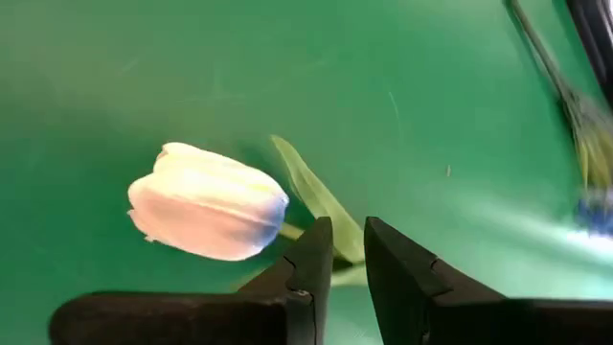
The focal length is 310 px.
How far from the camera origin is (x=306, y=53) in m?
0.136

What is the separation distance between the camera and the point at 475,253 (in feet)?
0.732

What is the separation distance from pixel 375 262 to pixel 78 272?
0.308 feet

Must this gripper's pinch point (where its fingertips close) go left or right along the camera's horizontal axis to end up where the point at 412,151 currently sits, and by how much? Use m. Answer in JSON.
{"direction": "right", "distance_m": 0.049}

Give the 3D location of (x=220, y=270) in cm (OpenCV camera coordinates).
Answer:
(-3.5, 3.8, 12.3)

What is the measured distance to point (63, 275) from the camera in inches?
3.80

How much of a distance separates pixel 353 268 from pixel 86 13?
0.144 metres

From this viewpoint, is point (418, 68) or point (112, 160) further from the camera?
point (418, 68)

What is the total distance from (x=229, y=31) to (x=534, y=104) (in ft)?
0.837

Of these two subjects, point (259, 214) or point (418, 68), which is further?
point (418, 68)

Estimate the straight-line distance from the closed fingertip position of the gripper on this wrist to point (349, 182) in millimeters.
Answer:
49

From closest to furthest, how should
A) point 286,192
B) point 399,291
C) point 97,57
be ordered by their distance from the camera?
1. point 399,291
2. point 97,57
3. point 286,192

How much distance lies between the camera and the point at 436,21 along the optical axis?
180 millimetres

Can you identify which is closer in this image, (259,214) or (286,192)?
(259,214)

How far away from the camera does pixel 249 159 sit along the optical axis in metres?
0.126

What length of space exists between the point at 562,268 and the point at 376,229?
0.336m

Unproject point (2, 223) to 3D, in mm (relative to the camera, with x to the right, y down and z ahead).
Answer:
(-88, 14, 88)

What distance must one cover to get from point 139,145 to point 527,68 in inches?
10.92

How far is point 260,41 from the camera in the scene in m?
0.125

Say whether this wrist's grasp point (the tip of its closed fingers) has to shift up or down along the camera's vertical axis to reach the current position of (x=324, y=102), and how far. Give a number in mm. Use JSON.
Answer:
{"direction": "up", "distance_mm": 53}

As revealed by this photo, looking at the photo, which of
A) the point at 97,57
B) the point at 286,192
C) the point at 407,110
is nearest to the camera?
the point at 97,57

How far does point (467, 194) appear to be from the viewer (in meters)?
0.212

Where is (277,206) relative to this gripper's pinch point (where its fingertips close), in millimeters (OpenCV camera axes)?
(-22, -8, 4)

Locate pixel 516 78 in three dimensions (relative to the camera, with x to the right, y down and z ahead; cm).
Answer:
(15.9, -7.5, 23.5)

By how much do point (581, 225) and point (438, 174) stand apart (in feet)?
0.851

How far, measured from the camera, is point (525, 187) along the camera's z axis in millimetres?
255

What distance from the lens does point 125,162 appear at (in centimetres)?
10.3
